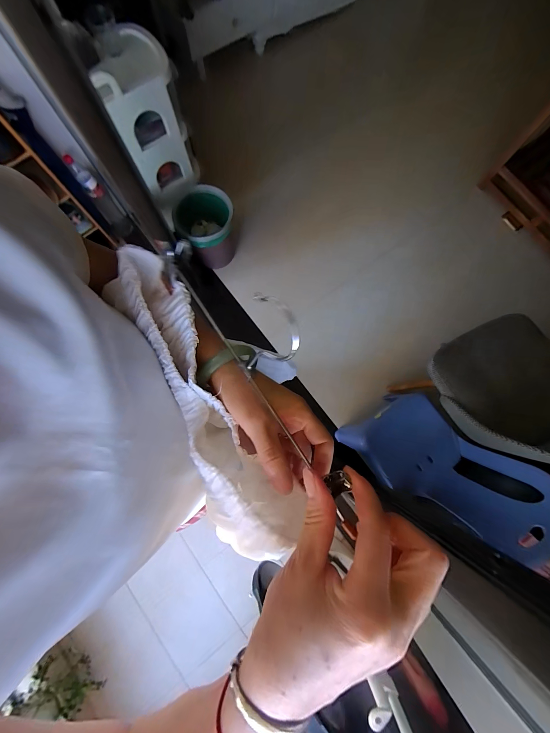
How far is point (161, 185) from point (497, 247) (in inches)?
74.95

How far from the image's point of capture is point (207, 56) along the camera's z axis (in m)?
1.664

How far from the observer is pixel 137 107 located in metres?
0.930

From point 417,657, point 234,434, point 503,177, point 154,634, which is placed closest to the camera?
point 234,434

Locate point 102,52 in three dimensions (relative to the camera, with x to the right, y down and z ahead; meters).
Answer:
(-0.555, -1.014, 0.904)

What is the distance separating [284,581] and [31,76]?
4.929 ft

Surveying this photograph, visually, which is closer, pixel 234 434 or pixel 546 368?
pixel 234 434

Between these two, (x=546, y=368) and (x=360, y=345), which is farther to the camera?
(x=360, y=345)

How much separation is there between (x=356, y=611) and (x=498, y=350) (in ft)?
3.728

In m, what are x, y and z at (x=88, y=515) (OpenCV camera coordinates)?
(-0.123, 0.098, 0.185)

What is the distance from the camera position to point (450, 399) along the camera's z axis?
3.158 feet

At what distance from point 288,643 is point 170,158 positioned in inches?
58.87

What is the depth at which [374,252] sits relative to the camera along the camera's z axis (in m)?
2.139

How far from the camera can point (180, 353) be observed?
28.4 cm

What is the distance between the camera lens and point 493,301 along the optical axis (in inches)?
69.33

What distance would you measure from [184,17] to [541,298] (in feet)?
7.537

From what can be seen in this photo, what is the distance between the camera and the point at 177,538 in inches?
51.27

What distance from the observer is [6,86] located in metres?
0.895

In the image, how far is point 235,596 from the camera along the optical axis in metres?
1.175

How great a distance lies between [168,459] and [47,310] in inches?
6.25

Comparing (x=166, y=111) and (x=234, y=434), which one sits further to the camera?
(x=166, y=111)

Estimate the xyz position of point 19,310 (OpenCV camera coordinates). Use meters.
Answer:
(-0.155, -0.034, 0.170)

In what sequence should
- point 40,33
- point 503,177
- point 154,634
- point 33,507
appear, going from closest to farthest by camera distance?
point 33,507, point 40,33, point 154,634, point 503,177
